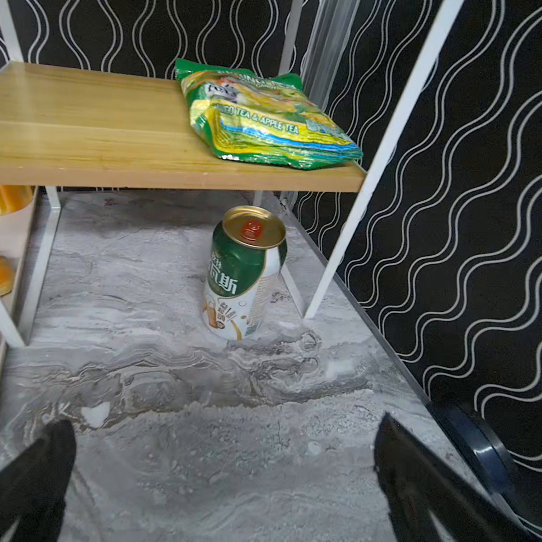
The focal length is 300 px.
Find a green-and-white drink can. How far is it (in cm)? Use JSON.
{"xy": [242, 277], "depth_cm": 24.5}
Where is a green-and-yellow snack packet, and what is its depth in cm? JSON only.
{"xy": [268, 118], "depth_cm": 21.4}
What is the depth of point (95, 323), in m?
0.296
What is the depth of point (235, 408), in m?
0.261
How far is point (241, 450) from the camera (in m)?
0.238
